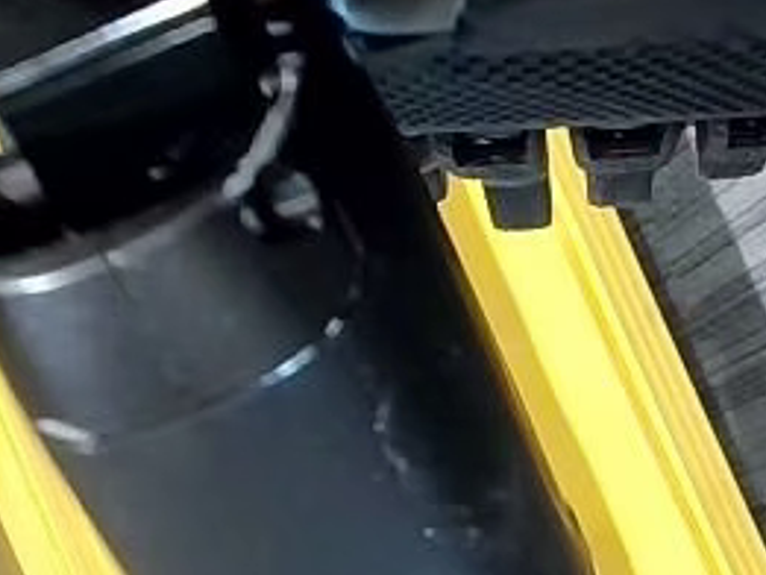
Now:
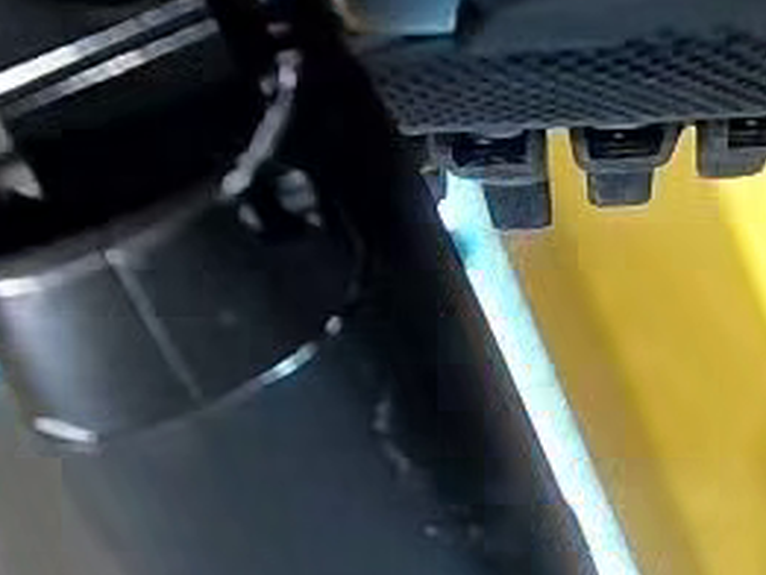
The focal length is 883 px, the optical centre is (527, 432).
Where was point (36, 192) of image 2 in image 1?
on the gripper
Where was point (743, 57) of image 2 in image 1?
on the gripper
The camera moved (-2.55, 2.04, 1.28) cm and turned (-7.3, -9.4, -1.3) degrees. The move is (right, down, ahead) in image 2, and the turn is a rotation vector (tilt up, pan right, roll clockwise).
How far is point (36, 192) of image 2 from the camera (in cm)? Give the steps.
Same point in image 1: it moves with the camera, so can't triangulate
Depth ≈ 5.3 cm
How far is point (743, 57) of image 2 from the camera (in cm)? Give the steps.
Same point in image 1: it moves with the camera, so can't triangulate
Depth ≈ 6.5 cm
